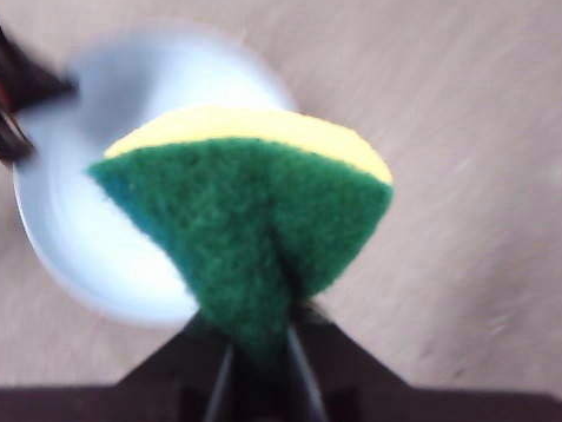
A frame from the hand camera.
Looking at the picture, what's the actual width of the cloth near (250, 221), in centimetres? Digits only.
5.2
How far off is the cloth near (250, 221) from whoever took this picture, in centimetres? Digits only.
10.0
